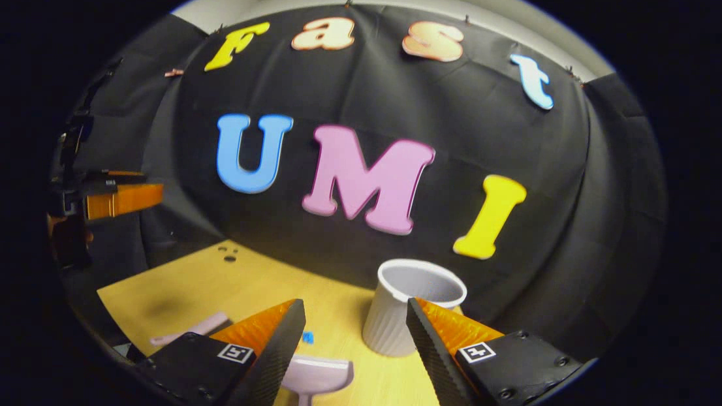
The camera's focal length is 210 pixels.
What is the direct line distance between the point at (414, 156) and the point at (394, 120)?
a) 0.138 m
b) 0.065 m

a

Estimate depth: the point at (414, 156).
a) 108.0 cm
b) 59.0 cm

b

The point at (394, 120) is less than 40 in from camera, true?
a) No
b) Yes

b

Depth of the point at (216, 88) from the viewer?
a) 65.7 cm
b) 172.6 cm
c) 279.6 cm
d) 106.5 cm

a

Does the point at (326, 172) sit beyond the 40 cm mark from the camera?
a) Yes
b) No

a

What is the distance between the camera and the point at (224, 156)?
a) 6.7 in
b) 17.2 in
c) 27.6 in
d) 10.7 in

c

